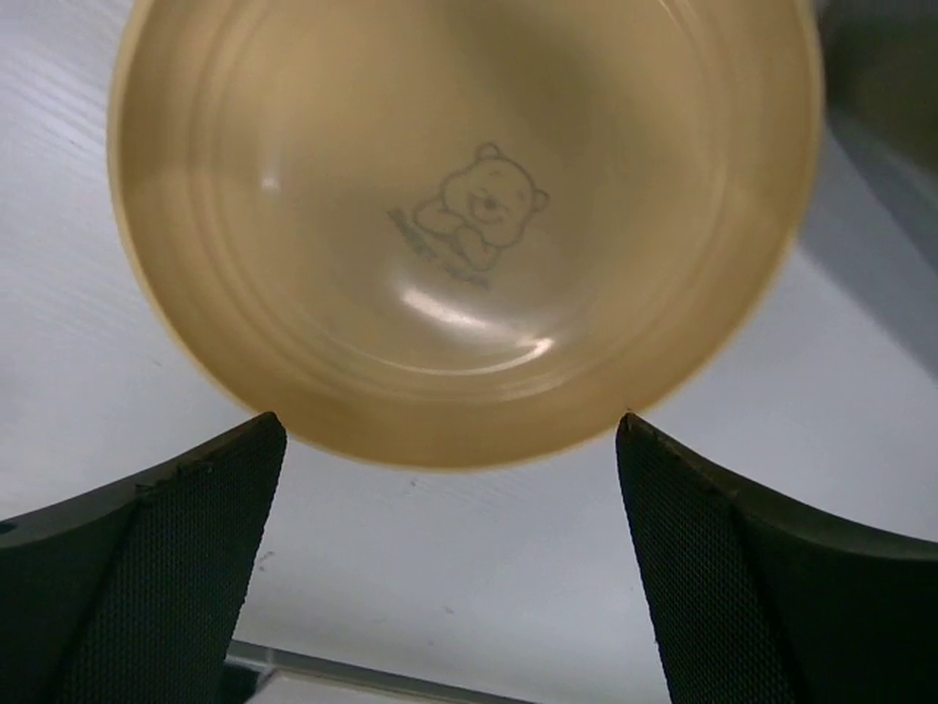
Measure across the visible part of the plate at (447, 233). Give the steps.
Real size ~ 19.9 cm
Opposite edges: (122, 234), (793, 234)
Size in the image = 793 - 122 = 671 px
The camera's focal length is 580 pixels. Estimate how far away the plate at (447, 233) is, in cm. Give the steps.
Depth = focal length * real size / size in the image = 580 * 19.9 / 671 = 17.2 cm
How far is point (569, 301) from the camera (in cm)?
21.5
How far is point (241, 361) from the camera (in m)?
0.194
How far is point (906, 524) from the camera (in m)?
0.357
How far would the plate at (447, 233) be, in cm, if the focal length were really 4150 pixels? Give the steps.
Depth = focal length * real size / size in the image = 4150 * 19.9 / 671 = 123.1 cm
